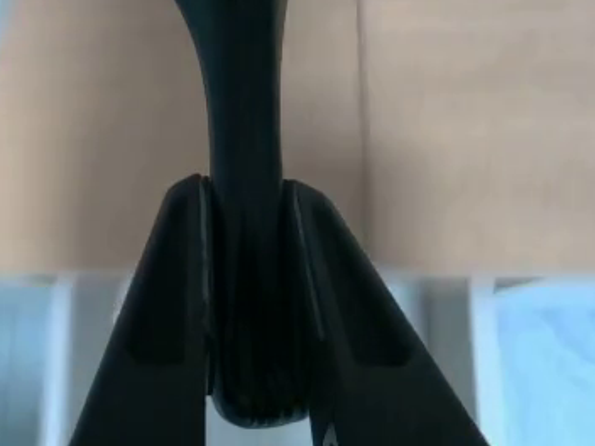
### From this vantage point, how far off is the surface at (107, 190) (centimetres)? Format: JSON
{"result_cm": 21.0}

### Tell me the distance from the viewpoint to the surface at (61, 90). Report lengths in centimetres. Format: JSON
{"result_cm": 21.7}

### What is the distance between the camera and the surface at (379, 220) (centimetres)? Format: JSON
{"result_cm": 21.6}

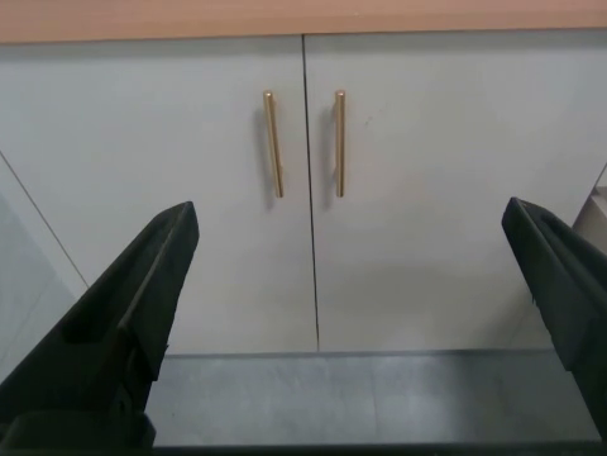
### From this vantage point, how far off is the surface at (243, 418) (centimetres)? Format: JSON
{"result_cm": 89.9}

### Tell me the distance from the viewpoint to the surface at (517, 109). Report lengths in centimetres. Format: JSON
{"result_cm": 48.7}

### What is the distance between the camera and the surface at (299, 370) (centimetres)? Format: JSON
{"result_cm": 97.6}

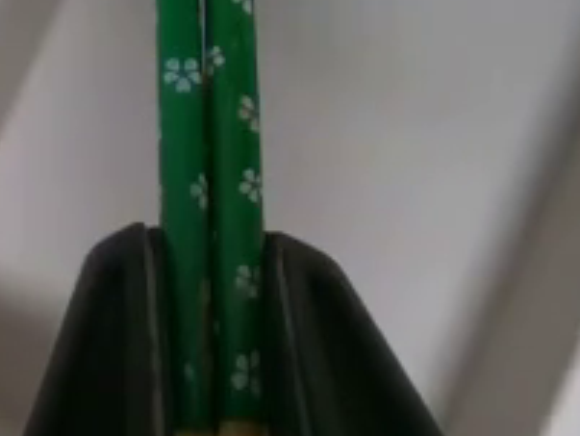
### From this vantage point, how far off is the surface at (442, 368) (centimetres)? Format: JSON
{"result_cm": 61.2}

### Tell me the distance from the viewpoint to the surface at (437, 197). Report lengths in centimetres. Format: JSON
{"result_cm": 64.1}

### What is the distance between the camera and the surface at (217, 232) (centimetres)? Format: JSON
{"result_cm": 13.6}

